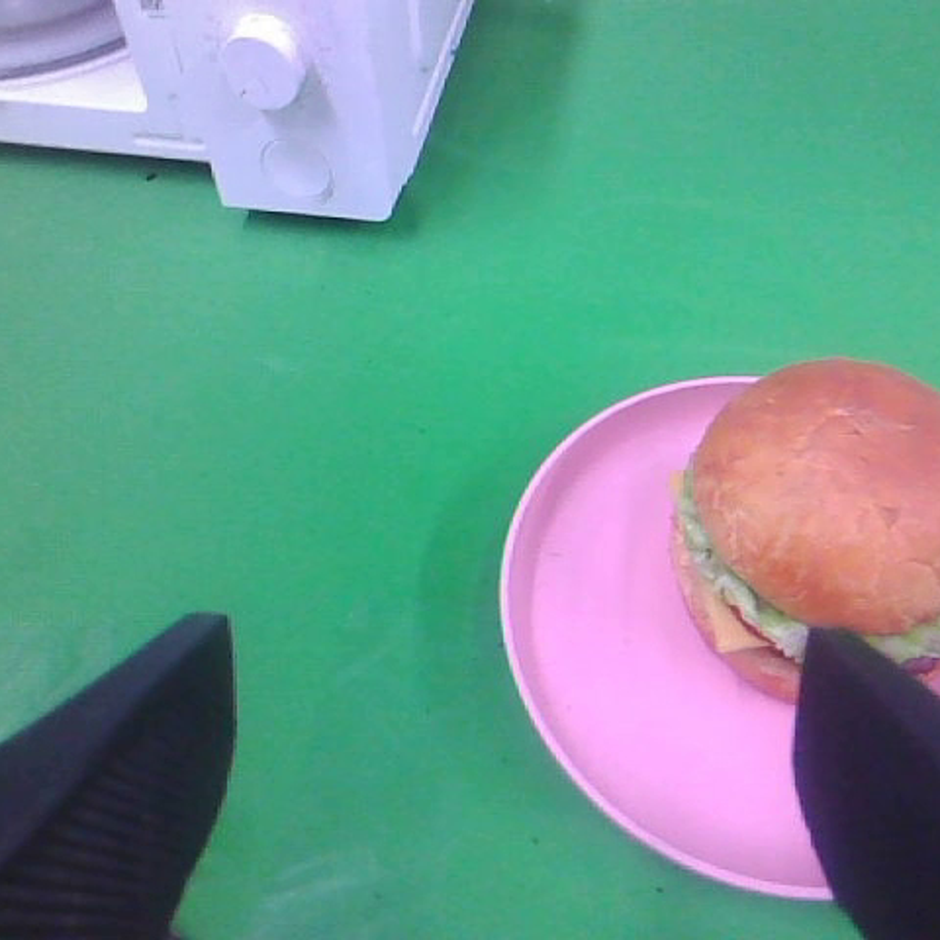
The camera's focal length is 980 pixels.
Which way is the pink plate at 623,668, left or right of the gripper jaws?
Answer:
right
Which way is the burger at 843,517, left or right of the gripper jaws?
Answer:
right
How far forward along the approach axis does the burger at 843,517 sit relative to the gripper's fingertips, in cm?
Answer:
15.5cm
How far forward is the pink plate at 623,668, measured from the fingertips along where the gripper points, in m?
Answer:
0.193m
